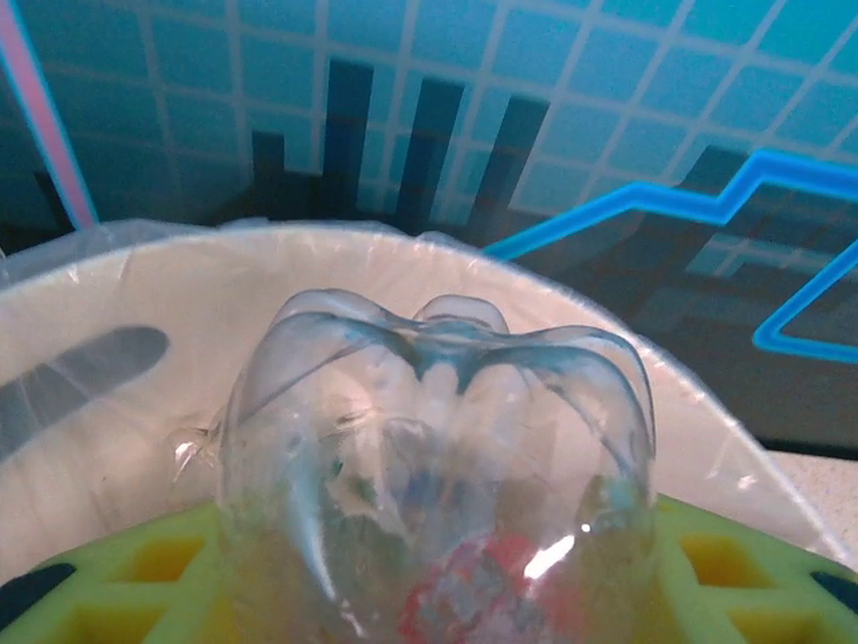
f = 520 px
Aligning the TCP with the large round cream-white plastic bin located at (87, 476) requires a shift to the left.
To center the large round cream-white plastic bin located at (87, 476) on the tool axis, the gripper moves 4.7 inches to the left and 2.2 inches down.
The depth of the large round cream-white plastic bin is 7.0 inches.
